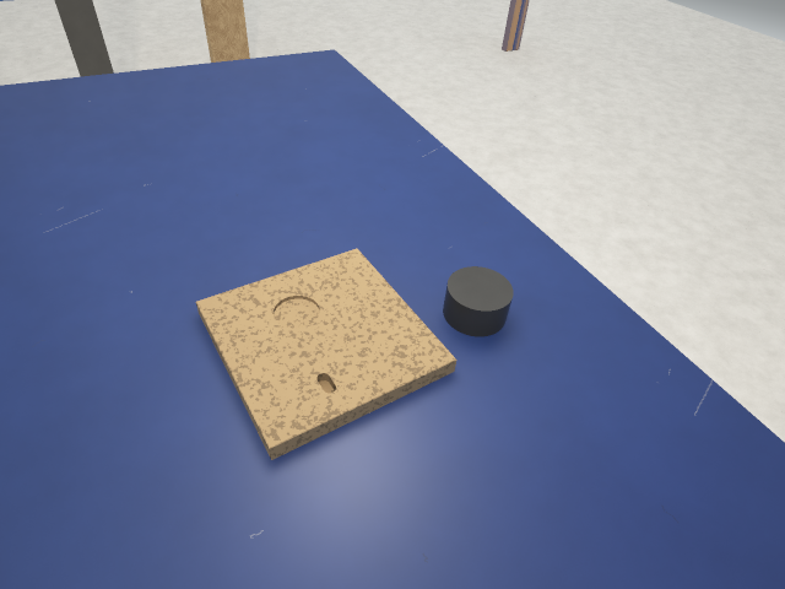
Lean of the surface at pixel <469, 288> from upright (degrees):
90
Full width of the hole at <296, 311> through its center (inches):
1.3
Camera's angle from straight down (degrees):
47
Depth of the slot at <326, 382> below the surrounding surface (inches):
0.3
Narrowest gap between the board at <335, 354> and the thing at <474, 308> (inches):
0.9
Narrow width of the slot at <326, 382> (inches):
0.3
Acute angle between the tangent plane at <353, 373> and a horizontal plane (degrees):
0
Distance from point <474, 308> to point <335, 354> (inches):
3.9
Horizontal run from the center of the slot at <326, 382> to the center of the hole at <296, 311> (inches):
2.6
